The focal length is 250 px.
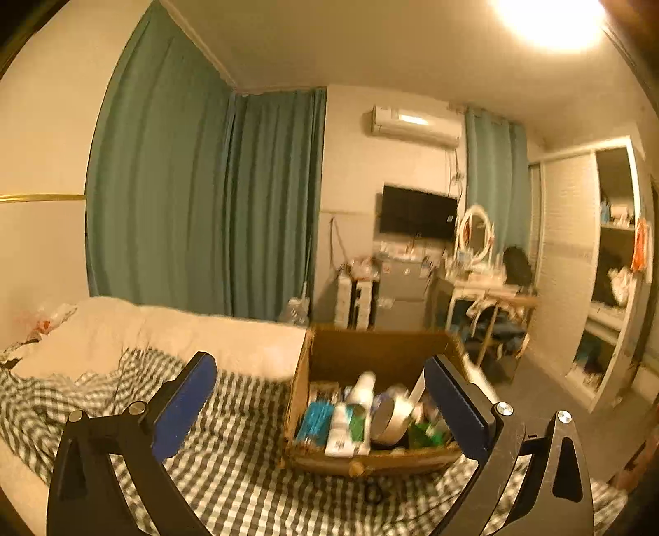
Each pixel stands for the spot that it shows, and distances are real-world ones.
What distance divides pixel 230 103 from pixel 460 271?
2.599 m

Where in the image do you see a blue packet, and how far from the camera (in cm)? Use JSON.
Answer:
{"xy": [314, 420], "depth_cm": 30.5}

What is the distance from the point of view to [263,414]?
1.193ft

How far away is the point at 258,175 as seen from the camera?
6.850 feet

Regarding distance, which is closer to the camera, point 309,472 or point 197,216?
point 309,472

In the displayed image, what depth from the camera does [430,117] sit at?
173.5 centimetres

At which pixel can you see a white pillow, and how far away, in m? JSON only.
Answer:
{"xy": [123, 330], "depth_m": 0.508}

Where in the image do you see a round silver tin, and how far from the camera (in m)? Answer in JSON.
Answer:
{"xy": [393, 418], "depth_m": 0.274}

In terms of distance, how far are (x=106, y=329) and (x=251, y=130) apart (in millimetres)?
2185

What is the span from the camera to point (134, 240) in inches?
41.00

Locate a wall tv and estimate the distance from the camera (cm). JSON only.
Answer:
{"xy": [416, 212], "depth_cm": 199.5}

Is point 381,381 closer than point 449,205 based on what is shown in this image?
Yes

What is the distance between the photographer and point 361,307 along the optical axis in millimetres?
1826

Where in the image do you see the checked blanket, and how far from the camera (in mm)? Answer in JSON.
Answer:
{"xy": [231, 461], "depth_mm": 266}

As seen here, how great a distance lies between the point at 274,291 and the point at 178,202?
3.855 ft

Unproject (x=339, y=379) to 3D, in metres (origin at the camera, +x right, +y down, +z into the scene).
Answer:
(0.037, 0.185, 0.455)

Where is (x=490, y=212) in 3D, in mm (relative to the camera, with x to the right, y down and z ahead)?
(1573, -626, 1892)

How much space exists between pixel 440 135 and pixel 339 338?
2.168m

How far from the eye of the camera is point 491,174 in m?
1.826

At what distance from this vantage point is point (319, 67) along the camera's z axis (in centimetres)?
162.3

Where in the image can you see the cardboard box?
(302,391)

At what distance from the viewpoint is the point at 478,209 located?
1.886 metres

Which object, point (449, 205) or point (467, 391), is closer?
point (467, 391)
